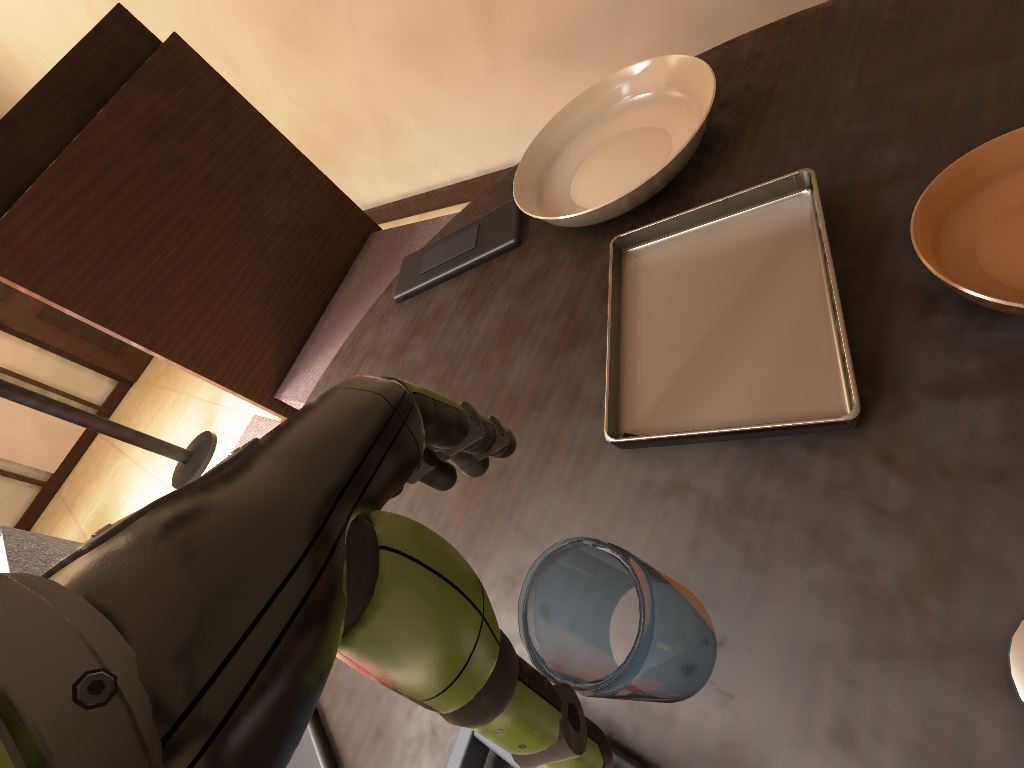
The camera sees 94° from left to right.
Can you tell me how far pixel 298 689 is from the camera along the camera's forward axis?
7.1cm

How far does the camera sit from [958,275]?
32.8cm

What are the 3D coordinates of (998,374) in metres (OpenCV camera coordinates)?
(0.299, -0.006, 0.295)

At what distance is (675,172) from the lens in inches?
20.24

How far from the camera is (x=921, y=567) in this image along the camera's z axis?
272 millimetres

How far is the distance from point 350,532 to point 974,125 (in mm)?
544

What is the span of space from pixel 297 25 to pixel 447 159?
76.8 centimetres

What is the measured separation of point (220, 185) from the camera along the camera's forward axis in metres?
1.012

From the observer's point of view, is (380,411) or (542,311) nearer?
(380,411)

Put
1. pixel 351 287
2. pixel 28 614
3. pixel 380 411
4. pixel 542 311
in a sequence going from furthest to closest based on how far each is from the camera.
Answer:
pixel 351 287 → pixel 542 311 → pixel 380 411 → pixel 28 614

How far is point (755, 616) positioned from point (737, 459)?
10.6 cm

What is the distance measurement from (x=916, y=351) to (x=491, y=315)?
422mm

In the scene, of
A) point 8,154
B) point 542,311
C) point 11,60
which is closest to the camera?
point 542,311

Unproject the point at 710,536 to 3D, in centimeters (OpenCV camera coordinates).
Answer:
(14.1, 10.9, 34.2)

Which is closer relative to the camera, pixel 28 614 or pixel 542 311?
pixel 28 614

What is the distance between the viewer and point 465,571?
105 millimetres

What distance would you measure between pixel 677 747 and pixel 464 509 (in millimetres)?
258

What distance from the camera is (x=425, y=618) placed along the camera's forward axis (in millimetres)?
93

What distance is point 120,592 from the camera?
63mm

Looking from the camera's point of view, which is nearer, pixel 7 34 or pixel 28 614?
pixel 28 614

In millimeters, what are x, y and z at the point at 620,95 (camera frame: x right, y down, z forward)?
(146, -389, 647)

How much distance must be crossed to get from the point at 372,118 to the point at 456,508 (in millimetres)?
2331

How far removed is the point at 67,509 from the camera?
12.297 ft
